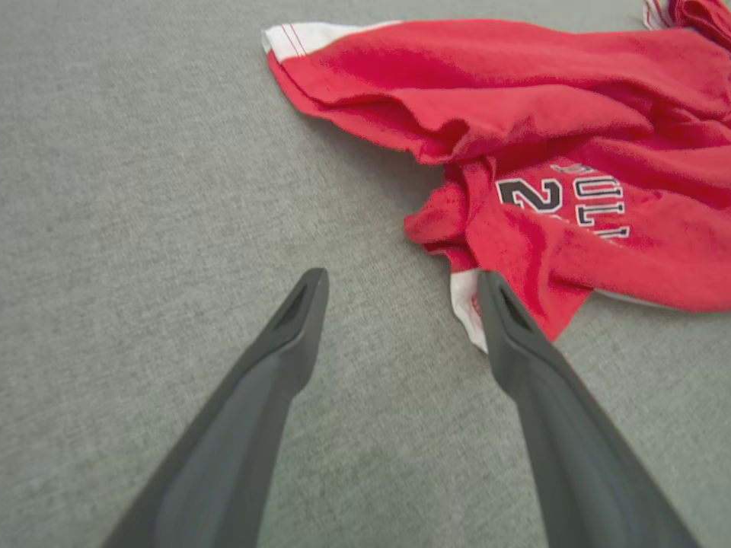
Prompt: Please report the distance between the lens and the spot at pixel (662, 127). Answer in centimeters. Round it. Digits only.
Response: 21

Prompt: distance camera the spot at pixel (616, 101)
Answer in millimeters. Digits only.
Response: 187

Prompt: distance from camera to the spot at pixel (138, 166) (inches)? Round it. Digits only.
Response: 6

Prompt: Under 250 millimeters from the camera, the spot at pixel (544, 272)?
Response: Yes

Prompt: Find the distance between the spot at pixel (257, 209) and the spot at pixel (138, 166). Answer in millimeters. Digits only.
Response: 53

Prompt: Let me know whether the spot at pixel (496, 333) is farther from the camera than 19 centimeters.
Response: No

